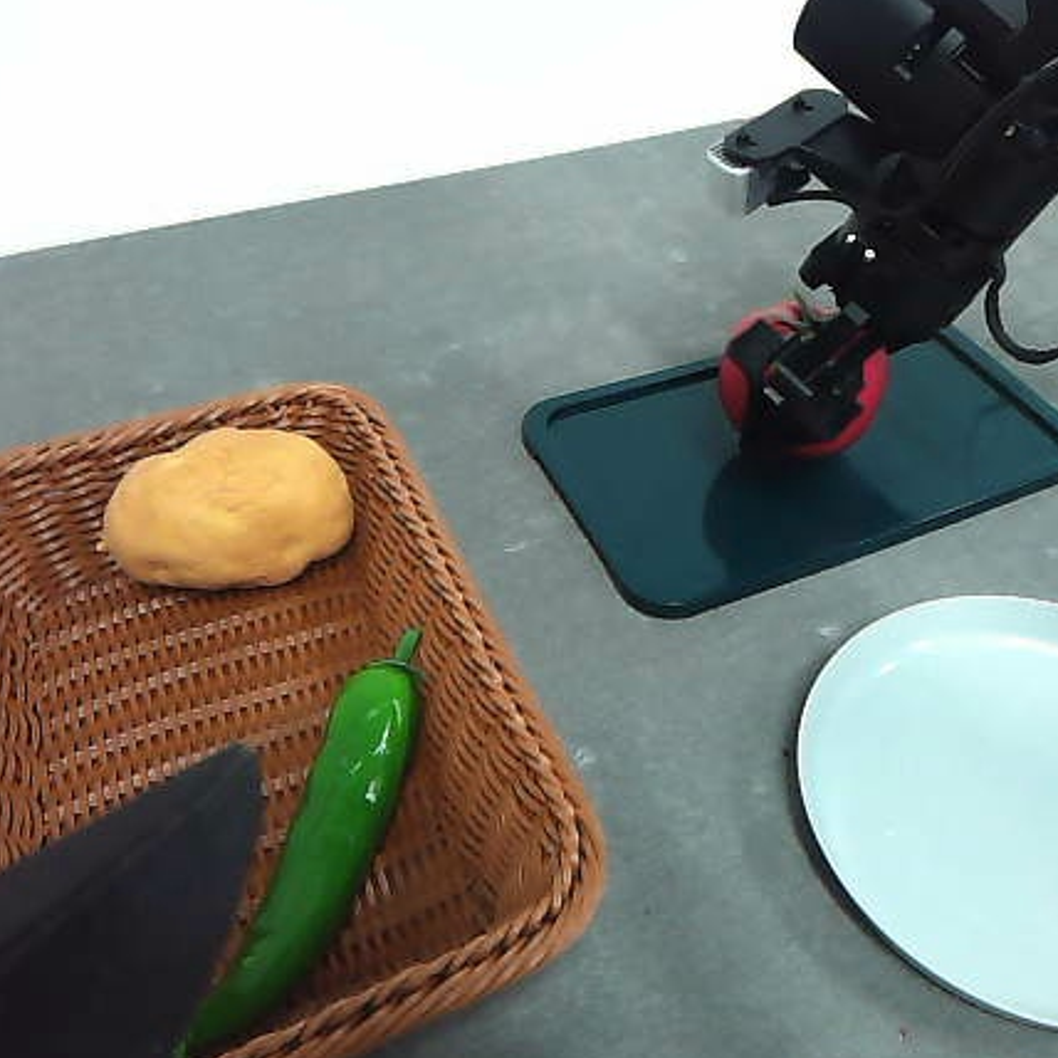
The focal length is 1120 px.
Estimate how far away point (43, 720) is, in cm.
42.8
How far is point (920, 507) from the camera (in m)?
0.550
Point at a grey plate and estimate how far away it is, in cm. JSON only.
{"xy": [1009, 799], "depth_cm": 43.1}
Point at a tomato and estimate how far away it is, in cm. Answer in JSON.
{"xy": [871, 389], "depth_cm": 54.2}
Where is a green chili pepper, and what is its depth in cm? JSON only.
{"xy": [344, 809], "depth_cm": 37.2}
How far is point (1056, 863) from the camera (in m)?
0.411
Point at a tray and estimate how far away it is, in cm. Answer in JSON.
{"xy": [713, 512], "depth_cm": 54.0}
